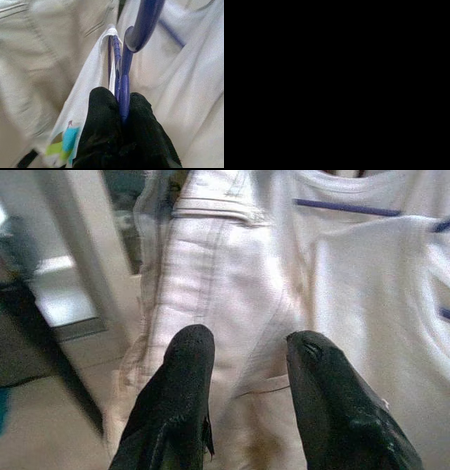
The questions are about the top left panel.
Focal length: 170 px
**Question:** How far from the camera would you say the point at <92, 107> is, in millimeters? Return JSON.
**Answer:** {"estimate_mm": 75}

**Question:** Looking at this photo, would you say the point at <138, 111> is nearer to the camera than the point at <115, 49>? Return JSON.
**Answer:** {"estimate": true}

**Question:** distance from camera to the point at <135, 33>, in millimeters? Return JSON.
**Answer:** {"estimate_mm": 62}

